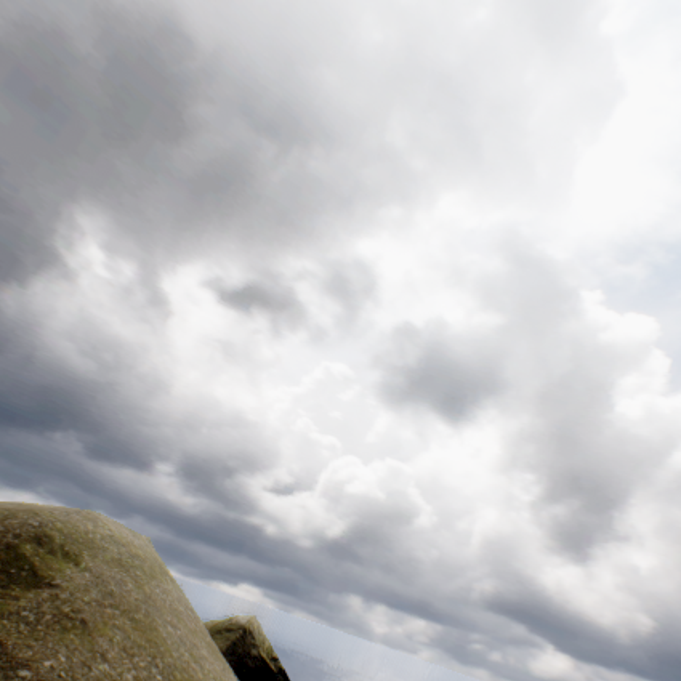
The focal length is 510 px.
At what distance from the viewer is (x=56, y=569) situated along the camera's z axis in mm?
6981

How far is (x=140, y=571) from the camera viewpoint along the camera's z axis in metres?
8.68

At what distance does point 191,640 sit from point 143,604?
1239 millimetres

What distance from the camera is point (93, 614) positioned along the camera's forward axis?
21.4ft

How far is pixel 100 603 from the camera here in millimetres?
6838

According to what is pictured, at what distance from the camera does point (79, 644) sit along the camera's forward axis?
19.2 ft

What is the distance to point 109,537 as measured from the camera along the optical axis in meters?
8.96

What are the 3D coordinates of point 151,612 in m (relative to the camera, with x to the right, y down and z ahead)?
(-3.06, 4.46, 7.68)

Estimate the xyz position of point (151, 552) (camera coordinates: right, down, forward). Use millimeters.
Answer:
(-4219, 4806, 10743)

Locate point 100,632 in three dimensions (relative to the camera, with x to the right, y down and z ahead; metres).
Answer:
(-3.19, 3.92, 6.26)

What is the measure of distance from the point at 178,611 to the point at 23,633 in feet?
12.3

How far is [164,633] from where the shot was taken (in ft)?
24.3

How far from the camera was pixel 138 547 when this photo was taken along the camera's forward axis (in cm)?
1005

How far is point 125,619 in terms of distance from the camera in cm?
690
